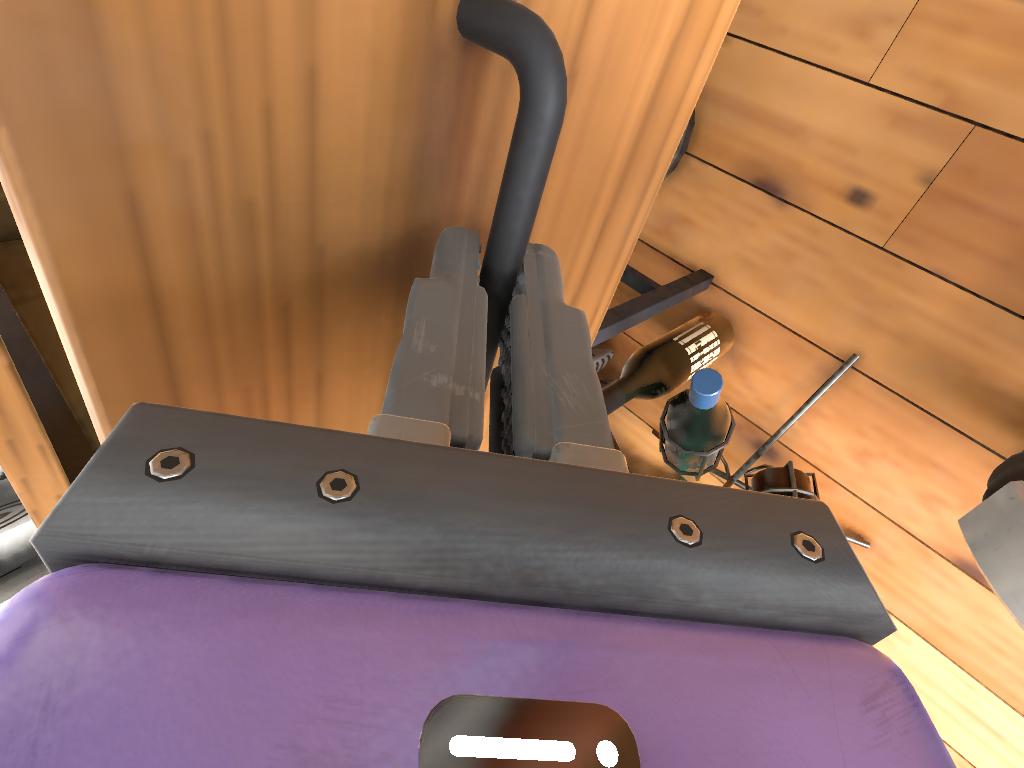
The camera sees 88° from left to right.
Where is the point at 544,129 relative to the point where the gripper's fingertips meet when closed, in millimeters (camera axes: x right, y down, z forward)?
(13, -23, -41)

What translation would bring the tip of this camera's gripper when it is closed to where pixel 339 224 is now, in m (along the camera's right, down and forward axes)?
(-0.034, -0.008, -0.027)

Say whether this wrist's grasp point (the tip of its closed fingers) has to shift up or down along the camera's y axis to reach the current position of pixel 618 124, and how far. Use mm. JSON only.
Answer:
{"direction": "up", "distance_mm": 58}

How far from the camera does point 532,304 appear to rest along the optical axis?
0.391 ft

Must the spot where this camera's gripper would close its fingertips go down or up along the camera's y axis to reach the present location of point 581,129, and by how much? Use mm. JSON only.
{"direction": "up", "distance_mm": 50}

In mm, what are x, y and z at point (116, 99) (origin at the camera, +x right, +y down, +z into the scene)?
(-60, -43, 81)

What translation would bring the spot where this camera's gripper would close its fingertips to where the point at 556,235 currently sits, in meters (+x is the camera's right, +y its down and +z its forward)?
(0.022, -0.025, 0.042)

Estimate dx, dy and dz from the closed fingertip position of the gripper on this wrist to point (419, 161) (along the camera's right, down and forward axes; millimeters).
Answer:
(-16, -25, -22)

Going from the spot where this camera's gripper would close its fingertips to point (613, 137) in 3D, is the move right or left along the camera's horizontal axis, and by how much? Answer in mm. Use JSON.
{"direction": "right", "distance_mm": 41}

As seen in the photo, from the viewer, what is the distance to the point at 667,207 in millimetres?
839

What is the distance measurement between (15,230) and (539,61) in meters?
0.463

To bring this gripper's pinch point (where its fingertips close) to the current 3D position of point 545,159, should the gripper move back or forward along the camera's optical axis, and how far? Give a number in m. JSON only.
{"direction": "back", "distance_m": 0.036}

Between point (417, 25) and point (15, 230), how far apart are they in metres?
0.441

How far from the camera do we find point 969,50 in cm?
55.6

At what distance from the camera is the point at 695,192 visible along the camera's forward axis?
0.801m

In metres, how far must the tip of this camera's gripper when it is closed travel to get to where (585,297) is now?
0.100

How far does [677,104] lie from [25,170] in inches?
7.61

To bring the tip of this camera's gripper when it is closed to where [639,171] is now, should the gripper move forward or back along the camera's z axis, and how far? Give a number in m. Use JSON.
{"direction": "forward", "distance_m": 0.057}

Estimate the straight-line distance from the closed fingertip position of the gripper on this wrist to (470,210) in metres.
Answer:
0.021

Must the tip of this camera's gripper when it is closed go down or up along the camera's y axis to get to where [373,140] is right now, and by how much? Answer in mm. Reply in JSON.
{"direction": "up", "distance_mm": 24}
